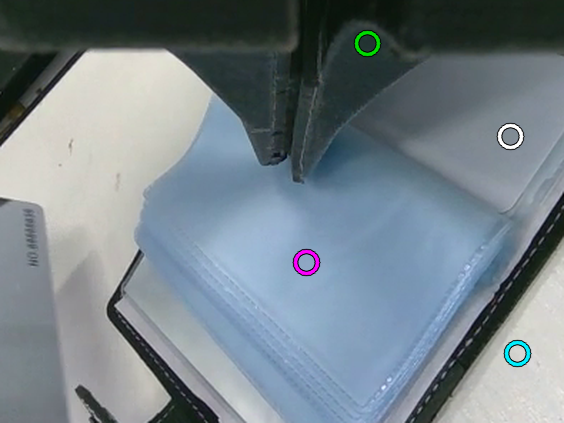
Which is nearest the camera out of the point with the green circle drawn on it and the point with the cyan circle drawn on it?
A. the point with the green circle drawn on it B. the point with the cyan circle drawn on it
A
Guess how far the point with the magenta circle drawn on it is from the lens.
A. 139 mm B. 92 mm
A
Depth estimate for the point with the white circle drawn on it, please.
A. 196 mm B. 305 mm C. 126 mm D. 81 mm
C
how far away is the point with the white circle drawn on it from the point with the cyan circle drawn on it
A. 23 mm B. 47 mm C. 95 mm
B
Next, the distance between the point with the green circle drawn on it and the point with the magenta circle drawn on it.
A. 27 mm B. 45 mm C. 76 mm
C
